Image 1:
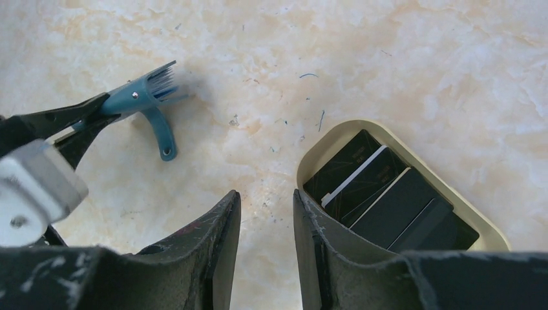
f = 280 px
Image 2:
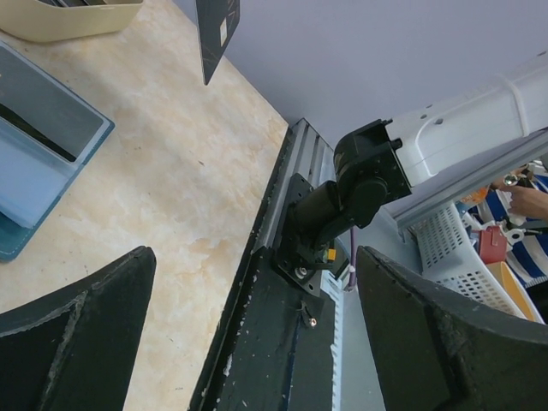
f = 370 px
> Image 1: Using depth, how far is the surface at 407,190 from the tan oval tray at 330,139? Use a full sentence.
The tan oval tray at 330,139 lies at a distance from the surface at 407,190 of about 86 mm.
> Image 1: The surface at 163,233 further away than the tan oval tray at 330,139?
Yes
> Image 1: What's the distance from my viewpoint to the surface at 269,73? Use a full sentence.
The surface at 269,73 lies at roughly 327 mm from the camera.
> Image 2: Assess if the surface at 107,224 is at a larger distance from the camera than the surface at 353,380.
No
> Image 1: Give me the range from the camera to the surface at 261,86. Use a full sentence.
The surface at 261,86 has a depth from the camera of 327 mm.
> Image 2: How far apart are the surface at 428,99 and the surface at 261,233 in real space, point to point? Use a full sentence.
The surface at 428,99 and the surface at 261,233 are 450 mm apart.
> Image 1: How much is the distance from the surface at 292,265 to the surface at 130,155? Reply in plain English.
Straight-line distance, the surface at 292,265 to the surface at 130,155: 242 mm.
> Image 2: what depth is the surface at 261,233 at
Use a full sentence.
From the lens, the surface at 261,233 is about 408 mm away.
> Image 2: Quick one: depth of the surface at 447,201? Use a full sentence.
The range from the camera to the surface at 447,201 is 749 mm.
